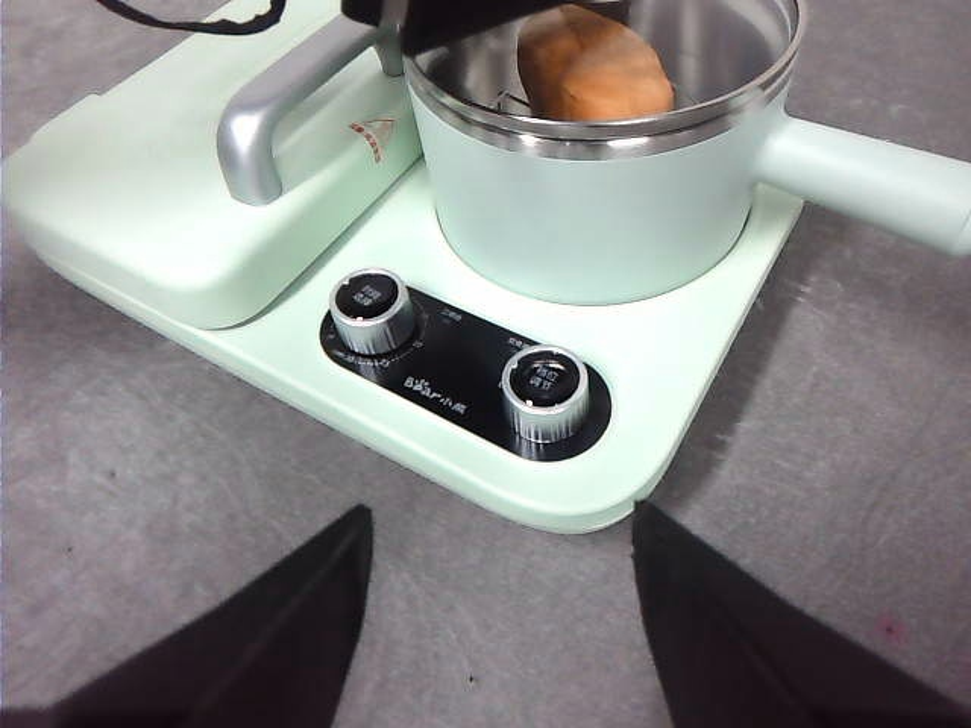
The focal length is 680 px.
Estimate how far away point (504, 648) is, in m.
0.273
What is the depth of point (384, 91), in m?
0.348
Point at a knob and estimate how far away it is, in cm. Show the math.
Pixel: (543, 379)
Endpoints: (544, 346), (544, 442)
Apparent size = 442 - 346 = 96 px
Physical size ≈ 3.7 cm
Depth = focal length · physical size / apparent size = 680 · 3.7 / 96 = 26.2 cm
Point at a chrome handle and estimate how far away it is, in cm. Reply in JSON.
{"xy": [258, 106], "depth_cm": 28.9}
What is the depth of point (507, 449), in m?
0.262
